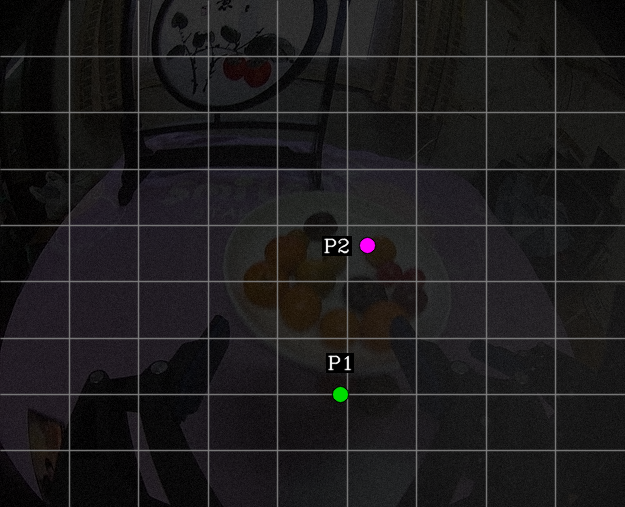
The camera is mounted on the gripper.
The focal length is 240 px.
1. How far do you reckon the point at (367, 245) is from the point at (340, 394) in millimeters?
173 mm
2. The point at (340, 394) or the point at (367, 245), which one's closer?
The point at (340, 394)
